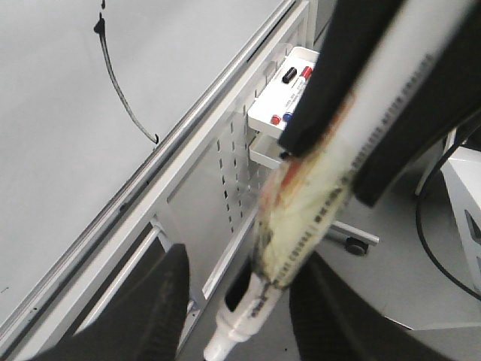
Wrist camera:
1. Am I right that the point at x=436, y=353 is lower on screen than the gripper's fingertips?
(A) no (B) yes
(B)
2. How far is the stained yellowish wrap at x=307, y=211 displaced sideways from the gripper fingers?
Right 1.7 centimeters.
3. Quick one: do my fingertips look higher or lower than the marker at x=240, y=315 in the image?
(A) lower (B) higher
(B)
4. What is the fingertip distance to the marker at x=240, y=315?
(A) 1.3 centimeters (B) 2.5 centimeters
(A)
